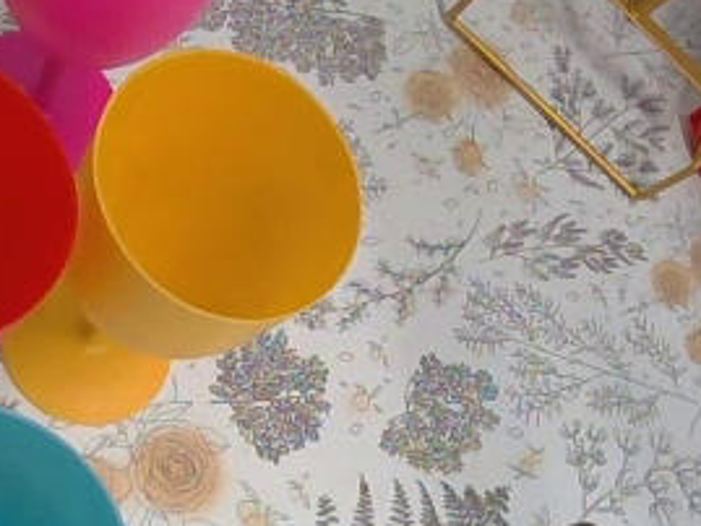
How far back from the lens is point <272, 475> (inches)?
It's roughly 17.5 inches from the lens.
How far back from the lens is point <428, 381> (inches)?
It's roughly 19.7 inches from the lens.
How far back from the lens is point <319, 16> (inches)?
It's roughly 21.5 inches from the lens.
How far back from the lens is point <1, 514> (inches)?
It's roughly 10.2 inches from the lens.
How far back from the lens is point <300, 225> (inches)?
It's roughly 12.9 inches from the lens.
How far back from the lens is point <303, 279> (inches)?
It's roughly 12.3 inches from the lens.
